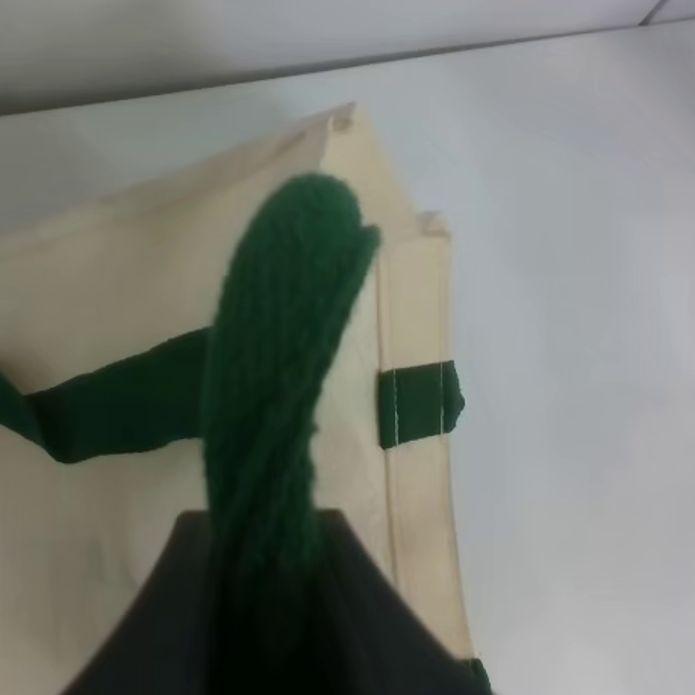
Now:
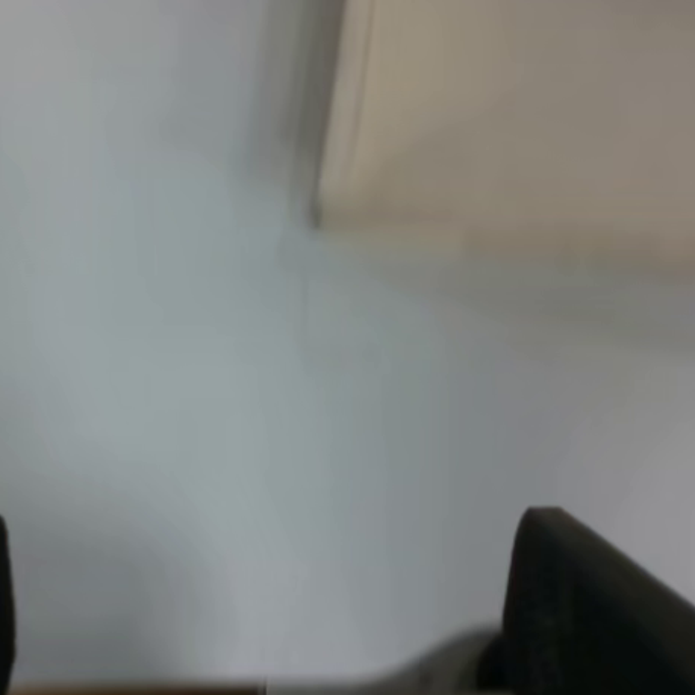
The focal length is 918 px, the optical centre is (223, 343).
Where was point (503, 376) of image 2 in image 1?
out of view
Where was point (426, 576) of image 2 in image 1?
out of view
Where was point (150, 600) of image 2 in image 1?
out of view
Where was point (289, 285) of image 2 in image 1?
out of view
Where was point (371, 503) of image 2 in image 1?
out of view
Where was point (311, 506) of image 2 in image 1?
out of view
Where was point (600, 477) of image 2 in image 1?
out of view
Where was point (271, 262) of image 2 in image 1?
out of view
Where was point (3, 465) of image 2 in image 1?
out of view
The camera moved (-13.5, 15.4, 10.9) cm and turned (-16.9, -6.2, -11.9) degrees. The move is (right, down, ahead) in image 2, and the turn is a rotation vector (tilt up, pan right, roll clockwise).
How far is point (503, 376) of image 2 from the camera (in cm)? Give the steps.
Match in image 1: out of view, so can't triangulate
Estimated depth ≈ 39.2 cm
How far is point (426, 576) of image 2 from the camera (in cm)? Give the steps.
Match in image 1: out of view, so can't triangulate
Estimated depth ≈ 39.8 cm
